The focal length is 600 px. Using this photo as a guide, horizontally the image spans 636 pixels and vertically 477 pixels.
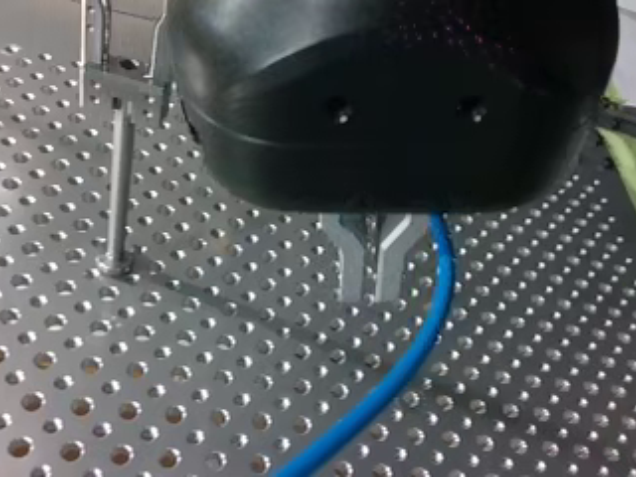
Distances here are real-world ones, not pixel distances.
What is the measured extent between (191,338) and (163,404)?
0.125ft

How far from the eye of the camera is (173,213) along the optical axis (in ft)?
1.14

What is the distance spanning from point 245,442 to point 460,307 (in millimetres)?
158

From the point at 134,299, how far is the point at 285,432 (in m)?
0.10

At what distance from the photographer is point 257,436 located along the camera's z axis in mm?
281

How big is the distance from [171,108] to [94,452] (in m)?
0.23

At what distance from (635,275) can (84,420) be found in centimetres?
37.6

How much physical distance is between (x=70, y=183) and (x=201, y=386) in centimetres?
14.0

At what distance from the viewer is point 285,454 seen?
11.00 inches

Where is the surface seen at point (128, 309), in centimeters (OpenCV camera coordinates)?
(-9.5, 3.5, 30.3)

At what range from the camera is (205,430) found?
0.904ft

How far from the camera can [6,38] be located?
1.291 ft

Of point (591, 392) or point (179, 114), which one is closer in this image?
point (591, 392)

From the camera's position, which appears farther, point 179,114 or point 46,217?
point 179,114

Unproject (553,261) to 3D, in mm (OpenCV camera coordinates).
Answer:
(163, 16, 418)

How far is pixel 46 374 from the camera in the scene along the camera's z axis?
270mm

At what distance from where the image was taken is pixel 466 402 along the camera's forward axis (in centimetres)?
32.7

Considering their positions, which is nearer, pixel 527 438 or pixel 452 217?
pixel 527 438

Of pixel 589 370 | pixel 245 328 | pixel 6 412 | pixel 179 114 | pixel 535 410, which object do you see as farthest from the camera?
pixel 179 114

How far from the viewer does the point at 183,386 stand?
28.6 cm

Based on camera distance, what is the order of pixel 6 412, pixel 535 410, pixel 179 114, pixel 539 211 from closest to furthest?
pixel 6 412 → pixel 535 410 → pixel 179 114 → pixel 539 211

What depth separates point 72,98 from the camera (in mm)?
378

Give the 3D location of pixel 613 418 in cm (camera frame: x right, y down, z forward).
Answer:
(17.2, 10.5, 35.0)
